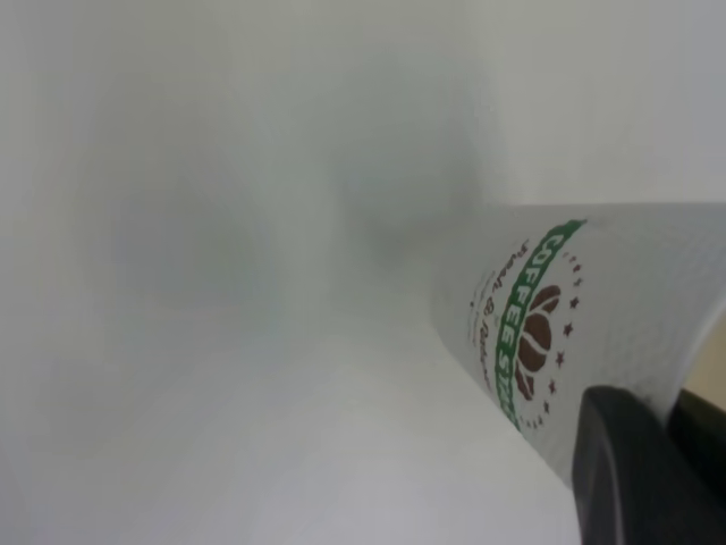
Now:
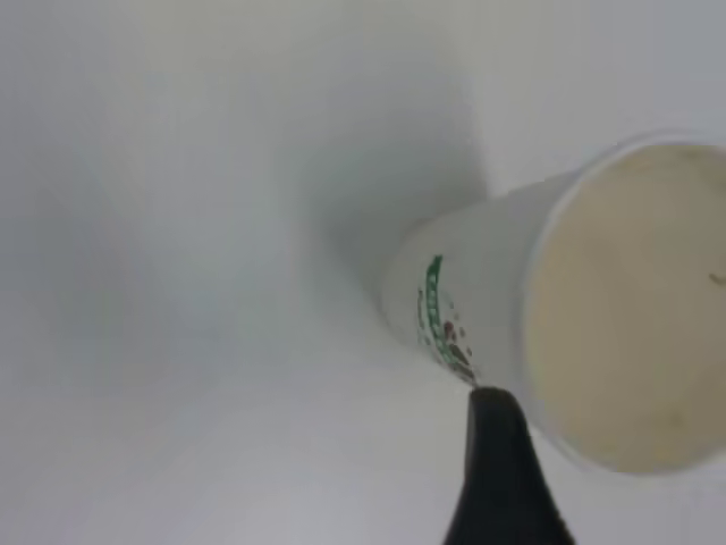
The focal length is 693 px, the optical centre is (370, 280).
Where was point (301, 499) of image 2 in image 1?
[364, 440]
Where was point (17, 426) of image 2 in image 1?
[129, 356]
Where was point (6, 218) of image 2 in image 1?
[124, 182]
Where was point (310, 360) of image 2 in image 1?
[376, 317]
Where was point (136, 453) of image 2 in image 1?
[224, 386]
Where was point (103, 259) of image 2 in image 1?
[201, 219]
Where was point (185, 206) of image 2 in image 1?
[270, 175]
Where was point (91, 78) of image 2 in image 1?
[195, 65]
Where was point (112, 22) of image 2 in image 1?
[214, 15]
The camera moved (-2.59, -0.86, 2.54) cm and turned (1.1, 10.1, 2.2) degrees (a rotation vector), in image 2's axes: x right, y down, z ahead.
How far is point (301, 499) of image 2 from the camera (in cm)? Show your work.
Same point in image 1: (364, 440)
Lens distortion: small
Without the rotation = (364, 440) rotated by (-1.1, -10.1, -2.2) degrees = (247, 459)
Parallax in x = 247 - 301 = -54 px
Pixels from centre = 247 - 370 = -123 px
Depth = (focal length * move right - pixels from centre * move ahead) / parallax = (693 * (-2.59) - (-123) * 2.54) / (-54) = (-1794.87 - (-312.42)) / (-54) = -1482.45 / (-54) = 27.5 cm
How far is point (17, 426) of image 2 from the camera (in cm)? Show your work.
Same point in image 1: (129, 356)
Lens distortion: small
Without the rotation = (129, 356) rotated by (-1.1, -10.1, -2.2) degrees = (-16, 389)
Parallax in y = 389 - 426 = -37 px
Pixels from centre = 389 - 280 = 109 px
Depth = (focal length * move down - pixels from centre * move ahead) / parallax = (693 * (-0.86) - 109 * 2.54) / (-37) = (-595.98 - 276.86) / (-37) = -872.84 / (-37) = 23.6 cm
